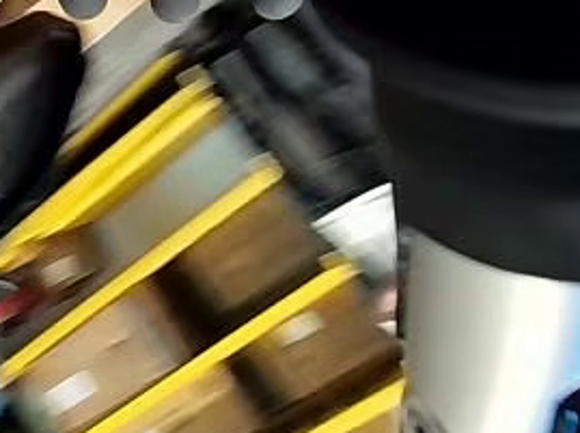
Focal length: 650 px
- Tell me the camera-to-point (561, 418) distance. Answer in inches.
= 4.4
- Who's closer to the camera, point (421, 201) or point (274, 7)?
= point (421, 201)
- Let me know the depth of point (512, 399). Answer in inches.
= 4.2
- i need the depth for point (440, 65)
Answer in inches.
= 2.7
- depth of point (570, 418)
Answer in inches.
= 4.5
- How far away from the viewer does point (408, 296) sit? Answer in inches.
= 4.2
